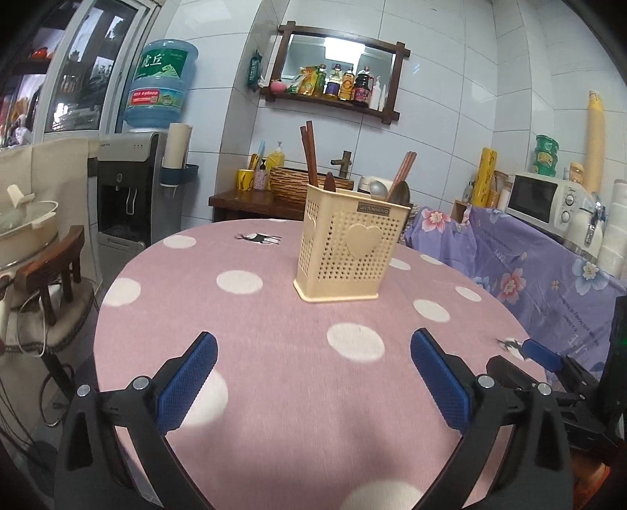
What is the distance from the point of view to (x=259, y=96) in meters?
1.09

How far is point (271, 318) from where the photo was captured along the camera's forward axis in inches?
11.34

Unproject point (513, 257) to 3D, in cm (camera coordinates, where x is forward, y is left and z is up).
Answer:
(74.6, -82.6, 2.2)

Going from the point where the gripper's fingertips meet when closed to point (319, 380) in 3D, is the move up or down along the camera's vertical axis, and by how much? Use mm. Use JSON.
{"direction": "down", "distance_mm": 78}

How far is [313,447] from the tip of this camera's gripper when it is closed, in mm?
106

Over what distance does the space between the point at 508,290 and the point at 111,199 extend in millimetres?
1621

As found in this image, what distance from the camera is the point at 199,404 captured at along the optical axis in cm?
15.7

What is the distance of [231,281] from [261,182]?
950 millimetres

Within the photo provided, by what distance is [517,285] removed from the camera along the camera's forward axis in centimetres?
66.9

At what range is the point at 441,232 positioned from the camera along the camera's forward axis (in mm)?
883

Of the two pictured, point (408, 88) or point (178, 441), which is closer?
point (178, 441)

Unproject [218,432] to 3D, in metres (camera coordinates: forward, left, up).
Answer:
(0.138, 0.072, -0.128)

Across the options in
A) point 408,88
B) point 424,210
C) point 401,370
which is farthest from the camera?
point 408,88

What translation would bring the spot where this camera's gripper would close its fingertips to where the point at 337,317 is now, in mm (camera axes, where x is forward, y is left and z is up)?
(188, -32, -38)

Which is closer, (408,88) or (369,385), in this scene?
(369,385)

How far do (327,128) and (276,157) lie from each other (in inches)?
13.04

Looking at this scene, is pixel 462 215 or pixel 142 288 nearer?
pixel 142 288

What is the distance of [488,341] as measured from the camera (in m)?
0.31

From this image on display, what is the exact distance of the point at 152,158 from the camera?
63.9 cm

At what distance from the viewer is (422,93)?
1056 millimetres

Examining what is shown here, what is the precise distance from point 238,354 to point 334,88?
1300 mm

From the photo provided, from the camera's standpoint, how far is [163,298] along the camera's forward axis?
0.27 meters

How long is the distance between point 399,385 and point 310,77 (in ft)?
4.47

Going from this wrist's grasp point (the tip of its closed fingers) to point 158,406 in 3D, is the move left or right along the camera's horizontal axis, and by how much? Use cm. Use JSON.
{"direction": "left", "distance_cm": 5.0}

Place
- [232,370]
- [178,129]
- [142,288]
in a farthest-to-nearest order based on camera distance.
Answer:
[178,129], [142,288], [232,370]

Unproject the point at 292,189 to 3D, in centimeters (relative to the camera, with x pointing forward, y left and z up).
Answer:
(92.8, 8.5, 29.5)

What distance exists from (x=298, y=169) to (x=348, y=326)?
1060 mm
